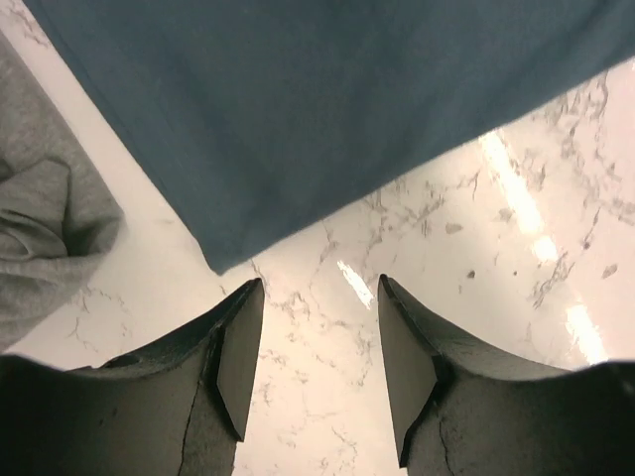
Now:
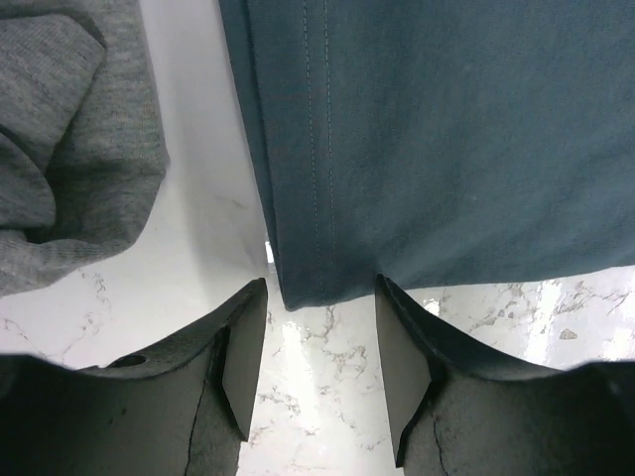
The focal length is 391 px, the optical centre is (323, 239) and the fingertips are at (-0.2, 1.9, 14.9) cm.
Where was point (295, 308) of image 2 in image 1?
[223, 273]
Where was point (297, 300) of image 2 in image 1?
[220, 265]
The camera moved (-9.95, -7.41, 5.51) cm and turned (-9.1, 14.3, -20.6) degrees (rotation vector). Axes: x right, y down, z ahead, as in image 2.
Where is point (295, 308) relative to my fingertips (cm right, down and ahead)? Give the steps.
In image 1: (223, 273)
Lens distortion: small
Corrected for the turn = (223, 273) rotated by (9.1, -14.3, 20.6) degrees = (116, 152)
Disparity in x = 116 − 295 = -179 px
Pixels from centre = 116 − 323 = -207 px
Depth = (focal length × move right − pixels from centre × move ahead) / disparity = (391 × (-9.95) − (-207) × 5.51) / (-179) = (-3890.45 − (-1140.57)) / (-179) = -2749.88 / (-179) = 15.4 cm
Right of the camera = (x − centre x) × depth / focal length = (295 − 323) × 15.4 / 391 = -1.1 cm
Down from the camera = (y − centre y) × depth / focal length = (308 − 239) × 15.4 / 391 = 2.7 cm
From the fingertips = (right, down, depth) − fingertips = (-1.1, 2.7, 15.4) − (-0.2, 1.9, 14.9) = (-0.9, 0.8, 0.5) cm
Between the fingers? yes
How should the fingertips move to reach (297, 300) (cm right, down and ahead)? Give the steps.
In image 1: (220, 265)
Lens distortion: small
Corrected for the turn = (220, 265) rotated by (9.1, -14.3, 20.6) degrees = (115, 142)
Disparity in x = 115 − 297 = -182 px
Pixels from centre = 115 − 323 = -208 px
Depth = (focal length × move right − pixels from centre × move ahead) / disparity = (391 × (-9.95) − (-208) × 5.51) / (-182) = (-3890.45 − (-1146.08)) / (-182) = -2744.37 / (-182) = 15.1 cm
Right of the camera = (x − centre x) × depth / focal length = (297 − 323) × 15.1 / 391 = -1.0 cm
Down from the camera = (y − centre y) × depth / focal length = (300 − 239) × 15.1 / 391 = 2.4 cm
From the fingertips = (right, down, depth) − fingertips = (-1.0, 2.4, 15.1) − (-0.2, 1.9, 14.9) = (-0.8, 0.5, 0.2) cm
Between the fingers? yes
